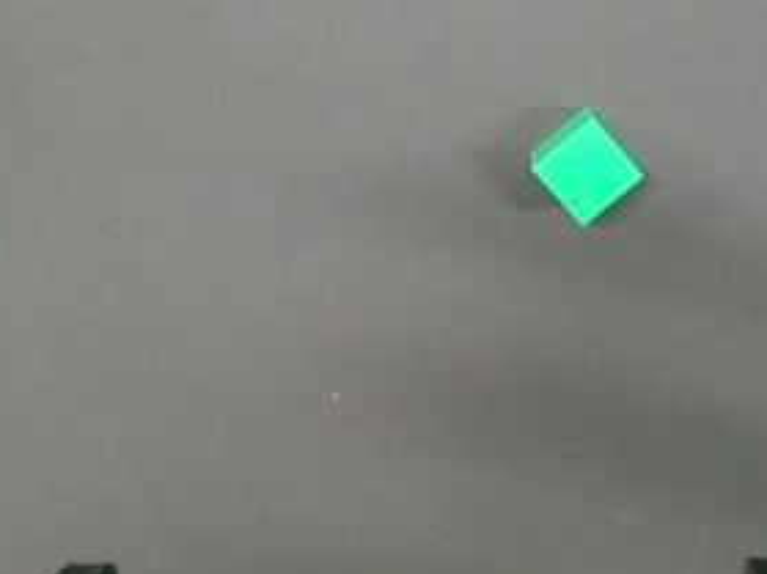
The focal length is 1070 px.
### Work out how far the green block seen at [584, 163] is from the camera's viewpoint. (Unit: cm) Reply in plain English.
The z-distance from the camera to the green block seen at [584, 163] is 48.3cm.

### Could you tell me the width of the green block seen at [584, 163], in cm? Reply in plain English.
The real-world width of the green block seen at [584, 163] is close to 3.8cm.

